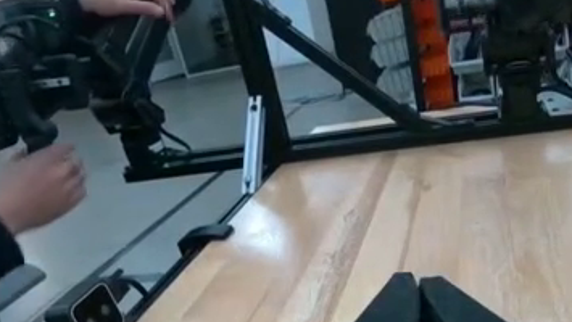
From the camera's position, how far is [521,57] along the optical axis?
65.1 centimetres

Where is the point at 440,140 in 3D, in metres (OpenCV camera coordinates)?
(0.220, -0.029, 0.720)

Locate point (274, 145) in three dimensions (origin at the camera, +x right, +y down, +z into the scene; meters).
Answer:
(-0.013, -0.021, 0.800)

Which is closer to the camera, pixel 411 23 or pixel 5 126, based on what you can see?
pixel 5 126

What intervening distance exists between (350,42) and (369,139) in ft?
10.094

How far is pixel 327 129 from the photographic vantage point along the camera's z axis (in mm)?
862

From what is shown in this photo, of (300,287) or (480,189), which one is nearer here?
(300,287)

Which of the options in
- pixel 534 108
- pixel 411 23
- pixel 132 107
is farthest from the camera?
pixel 411 23

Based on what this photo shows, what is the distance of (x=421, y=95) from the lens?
8.430 ft

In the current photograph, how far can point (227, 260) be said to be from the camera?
1.784 ft

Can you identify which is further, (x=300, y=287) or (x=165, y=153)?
(x=165, y=153)

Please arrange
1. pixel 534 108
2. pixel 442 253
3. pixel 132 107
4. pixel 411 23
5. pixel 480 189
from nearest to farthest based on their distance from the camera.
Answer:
1. pixel 442 253
2. pixel 480 189
3. pixel 534 108
4. pixel 132 107
5. pixel 411 23

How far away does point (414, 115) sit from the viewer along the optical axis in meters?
0.736

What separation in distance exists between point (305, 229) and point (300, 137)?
0.284 metres

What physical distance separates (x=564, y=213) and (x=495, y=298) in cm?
14.7

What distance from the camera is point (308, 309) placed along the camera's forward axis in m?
0.418

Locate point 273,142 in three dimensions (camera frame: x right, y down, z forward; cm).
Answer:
(-1.6, -2.6, 79.9)

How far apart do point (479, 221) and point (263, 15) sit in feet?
1.427

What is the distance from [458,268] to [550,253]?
77 millimetres

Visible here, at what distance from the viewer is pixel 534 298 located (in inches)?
13.91

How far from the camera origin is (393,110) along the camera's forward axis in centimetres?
74.5

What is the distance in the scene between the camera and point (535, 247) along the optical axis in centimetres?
41.6

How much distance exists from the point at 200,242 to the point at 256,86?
27.2 cm
